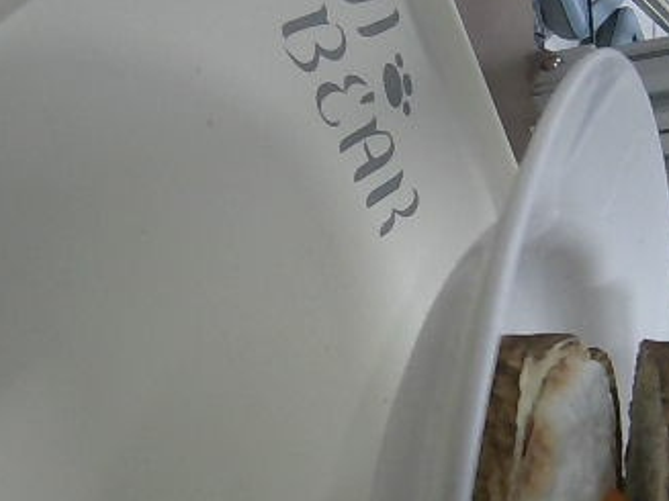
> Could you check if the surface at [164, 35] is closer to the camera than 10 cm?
nope
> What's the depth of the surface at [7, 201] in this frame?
19.3 cm
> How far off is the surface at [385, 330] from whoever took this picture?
31.0 cm
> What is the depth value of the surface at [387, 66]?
32.0 cm
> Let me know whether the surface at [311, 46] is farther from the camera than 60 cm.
nope
